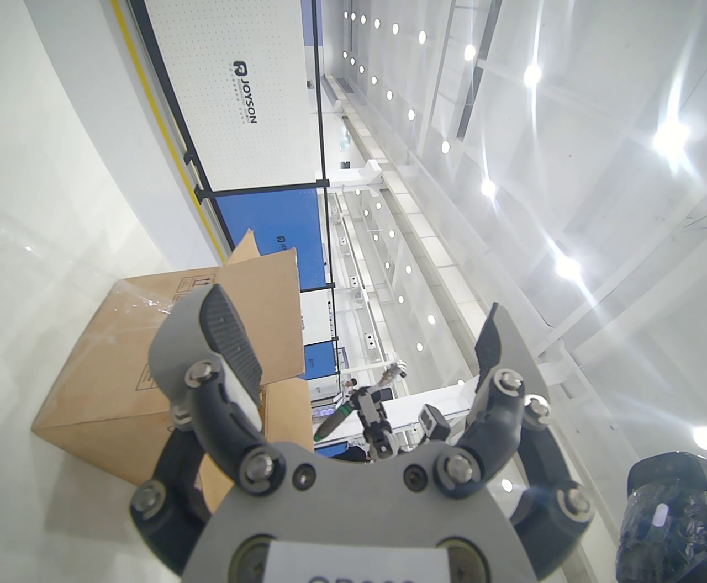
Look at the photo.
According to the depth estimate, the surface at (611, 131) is 2.30 meters from the camera.
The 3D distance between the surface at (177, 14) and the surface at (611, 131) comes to 3.62 meters.
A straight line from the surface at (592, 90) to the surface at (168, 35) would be 3.61 meters long.
